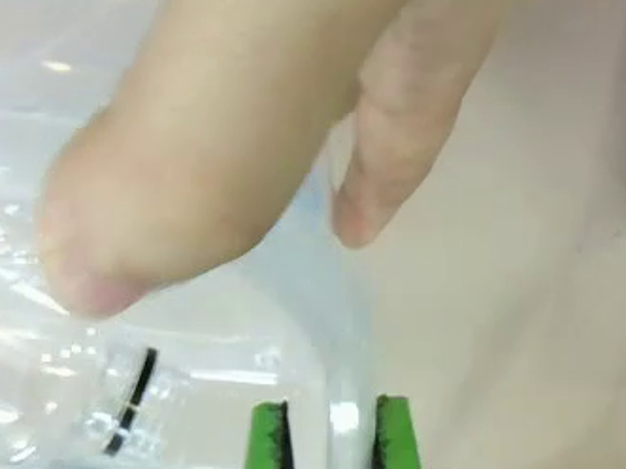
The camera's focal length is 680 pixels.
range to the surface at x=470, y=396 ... 472 mm
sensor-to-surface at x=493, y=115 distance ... 343 mm
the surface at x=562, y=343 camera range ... 433 mm
